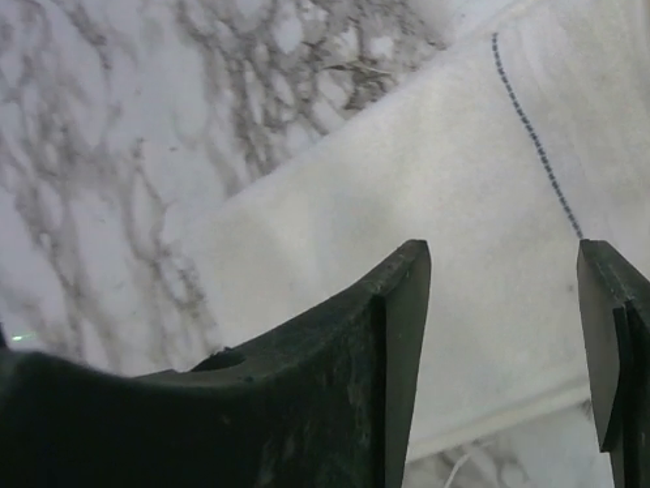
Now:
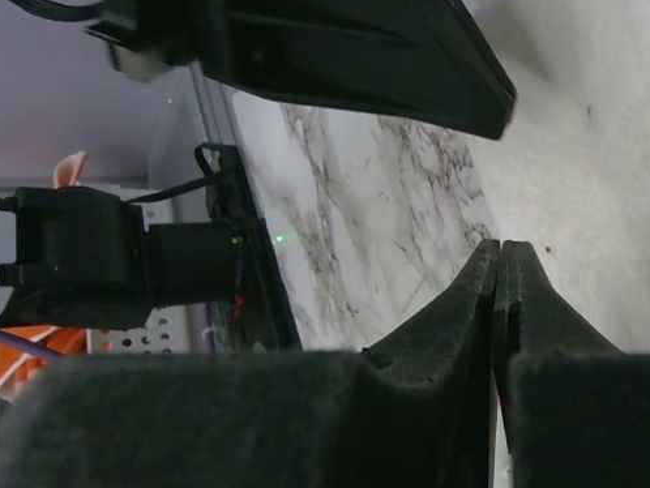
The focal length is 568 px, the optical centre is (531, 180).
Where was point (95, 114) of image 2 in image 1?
out of view
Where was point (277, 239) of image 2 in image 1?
[14, 339]
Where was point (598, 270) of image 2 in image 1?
hidden
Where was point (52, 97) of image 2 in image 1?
out of view
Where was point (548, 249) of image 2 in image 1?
hidden
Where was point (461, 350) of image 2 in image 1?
on the gripper
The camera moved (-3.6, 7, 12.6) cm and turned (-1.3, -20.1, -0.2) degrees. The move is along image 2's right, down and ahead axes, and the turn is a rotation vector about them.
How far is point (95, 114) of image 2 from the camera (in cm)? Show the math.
Same point in image 1: out of view, so can't triangulate
Depth by eye ≈ 60.6 cm
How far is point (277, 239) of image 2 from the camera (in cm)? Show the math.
Same point in image 1: (14, 339)
Lens distortion: too large to triangulate
Depth by eye ≈ 41.6 cm
